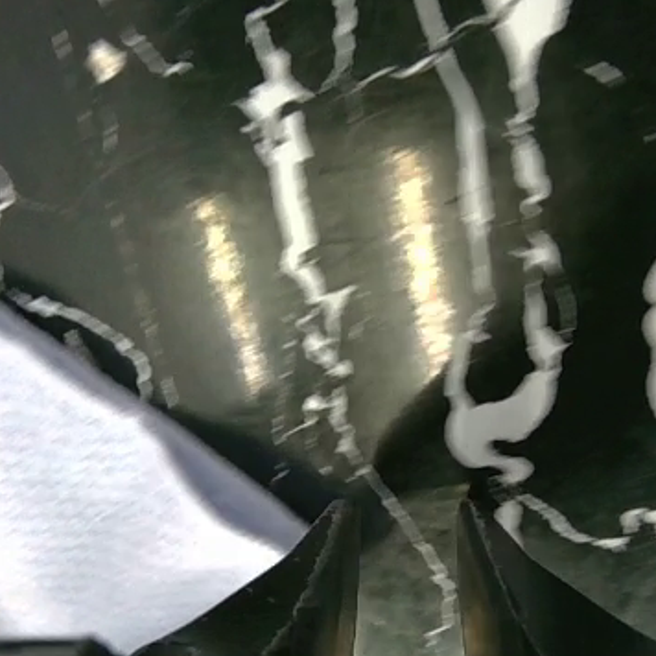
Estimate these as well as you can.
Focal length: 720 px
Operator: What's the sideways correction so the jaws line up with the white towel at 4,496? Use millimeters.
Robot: 102 mm to the left
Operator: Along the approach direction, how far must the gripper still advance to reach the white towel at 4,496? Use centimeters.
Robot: 2.3 cm
